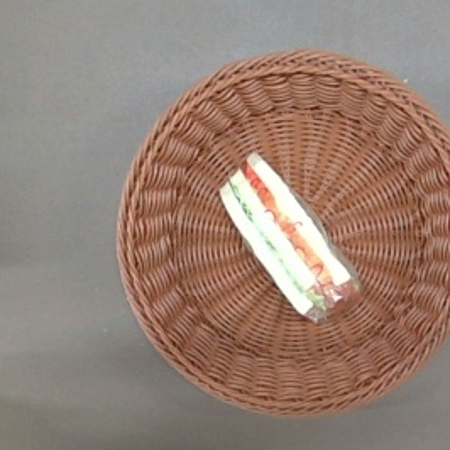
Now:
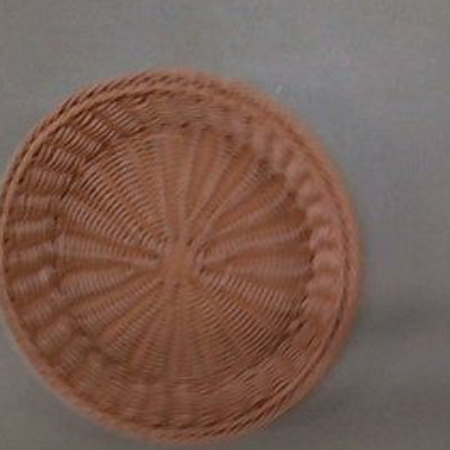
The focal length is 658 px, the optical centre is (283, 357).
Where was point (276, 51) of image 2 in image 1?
[407, 44]
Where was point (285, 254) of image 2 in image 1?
[398, 239]
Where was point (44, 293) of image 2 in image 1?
[162, 262]
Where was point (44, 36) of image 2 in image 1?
[184, 11]
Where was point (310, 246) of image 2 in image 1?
[424, 232]
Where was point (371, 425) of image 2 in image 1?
out of view
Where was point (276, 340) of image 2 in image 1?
[381, 322]
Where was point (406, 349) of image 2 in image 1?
out of view
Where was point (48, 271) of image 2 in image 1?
[165, 241]
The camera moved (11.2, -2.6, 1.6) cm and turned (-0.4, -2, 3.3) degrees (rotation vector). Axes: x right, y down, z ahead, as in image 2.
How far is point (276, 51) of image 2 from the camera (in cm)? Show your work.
Same point in image 1: (407, 44)
Lens distortion: small
With the camera's turn undone = (407, 44) rotated by (0.4, 2, -3.3) degrees = (413, 29)
Parallax in x = 413 − 276 = 137 px
Pixels from centre = 413 − 283 = 130 px
Depth = (focal length × move right − pixels from centre × move ahead) ÷ parallax = (658 × 11.2 − 130 × 1.6) ÷ 137 = (7369.6 − 208) ÷ 137 = 7161.6 ÷ 137 = 52.3 cm
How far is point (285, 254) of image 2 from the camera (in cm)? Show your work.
Same point in image 1: (398, 239)
Lens distortion: small
With the camera's turn undone = (398, 239) rotated by (0.4, 2, -3.3) degrees = (415, 226)
Parallax in x = 415 − 285 = 130 px
Pixels from centre = 415 − 283 = 132 px
Depth = (focal length × move right − pixels from centre × move ahead) ÷ parallax = (658 × 11.2 − 132 × 1.6) ÷ 130 = (7369.6 − 211.2) ÷ 130 = 7158.4 ÷ 130 = 55.1 cm
